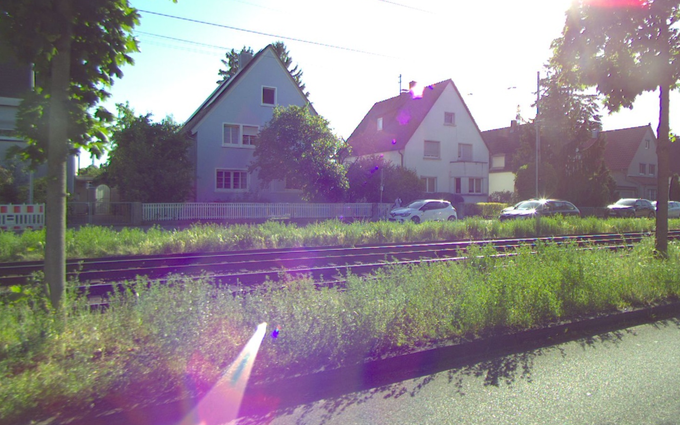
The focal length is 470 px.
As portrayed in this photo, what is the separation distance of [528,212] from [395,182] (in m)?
9.55

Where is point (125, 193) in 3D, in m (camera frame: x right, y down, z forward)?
(-10.00, -0.89, 22.11)

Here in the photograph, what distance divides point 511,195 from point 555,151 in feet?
19.3

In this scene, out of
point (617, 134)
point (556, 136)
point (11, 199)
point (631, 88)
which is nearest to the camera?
point (631, 88)

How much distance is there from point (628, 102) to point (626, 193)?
48297 mm

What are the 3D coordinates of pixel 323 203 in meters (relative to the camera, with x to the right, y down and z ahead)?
(-0.91, -0.49, 26.69)

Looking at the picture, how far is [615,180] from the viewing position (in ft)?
169

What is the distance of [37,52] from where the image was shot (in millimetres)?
3739

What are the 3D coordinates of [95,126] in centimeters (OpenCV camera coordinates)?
(-225, -76, 435)

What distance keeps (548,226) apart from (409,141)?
61.8 feet

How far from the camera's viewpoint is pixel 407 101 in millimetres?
40888

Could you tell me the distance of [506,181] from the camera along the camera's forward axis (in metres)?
46.3

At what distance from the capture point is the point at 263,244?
1301 cm

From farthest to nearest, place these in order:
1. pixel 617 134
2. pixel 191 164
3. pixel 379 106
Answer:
1. pixel 617 134
2. pixel 379 106
3. pixel 191 164

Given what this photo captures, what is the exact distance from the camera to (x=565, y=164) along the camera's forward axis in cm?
3871

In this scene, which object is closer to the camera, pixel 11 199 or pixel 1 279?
pixel 1 279

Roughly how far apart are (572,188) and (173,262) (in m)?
34.8

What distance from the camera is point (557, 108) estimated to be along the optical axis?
3854 centimetres

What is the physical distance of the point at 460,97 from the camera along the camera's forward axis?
39082 millimetres

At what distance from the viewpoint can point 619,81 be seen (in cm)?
737

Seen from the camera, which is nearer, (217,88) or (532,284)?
(532,284)

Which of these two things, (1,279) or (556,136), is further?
(556,136)

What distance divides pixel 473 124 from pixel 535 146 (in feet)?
19.9
